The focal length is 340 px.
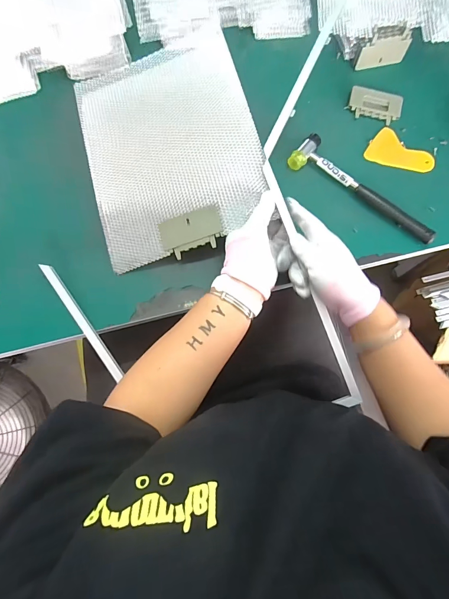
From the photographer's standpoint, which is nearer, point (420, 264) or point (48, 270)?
point (48, 270)

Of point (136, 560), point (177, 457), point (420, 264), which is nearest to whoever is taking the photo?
point (136, 560)

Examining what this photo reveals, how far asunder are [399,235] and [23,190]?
56.4cm

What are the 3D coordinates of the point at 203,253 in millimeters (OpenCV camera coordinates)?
(-31, -67, 492)

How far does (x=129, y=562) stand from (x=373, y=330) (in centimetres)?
34.6

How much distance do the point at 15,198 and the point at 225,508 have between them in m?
0.510

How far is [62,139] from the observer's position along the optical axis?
1.707ft

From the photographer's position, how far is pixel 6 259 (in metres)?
0.488

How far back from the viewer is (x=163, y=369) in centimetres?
36.9

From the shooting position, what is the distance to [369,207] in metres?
0.511

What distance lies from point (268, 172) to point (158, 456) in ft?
1.188

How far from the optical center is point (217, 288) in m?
0.401

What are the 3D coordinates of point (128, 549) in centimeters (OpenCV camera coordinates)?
(-5.7, 14.8, 20.0)

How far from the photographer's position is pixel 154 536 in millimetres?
208

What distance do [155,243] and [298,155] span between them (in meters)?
0.255

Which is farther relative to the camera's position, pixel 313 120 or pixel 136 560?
pixel 313 120

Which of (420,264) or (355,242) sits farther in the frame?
(420,264)

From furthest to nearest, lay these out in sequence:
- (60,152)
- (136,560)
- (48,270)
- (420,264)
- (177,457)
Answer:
(420,264) > (60,152) > (48,270) > (177,457) > (136,560)

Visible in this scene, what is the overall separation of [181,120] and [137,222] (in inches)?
6.57

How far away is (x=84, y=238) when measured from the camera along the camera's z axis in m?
0.496

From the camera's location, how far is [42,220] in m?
0.496

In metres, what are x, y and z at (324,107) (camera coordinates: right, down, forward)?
(0.167, -0.321, 0.566)

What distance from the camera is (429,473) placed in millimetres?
283
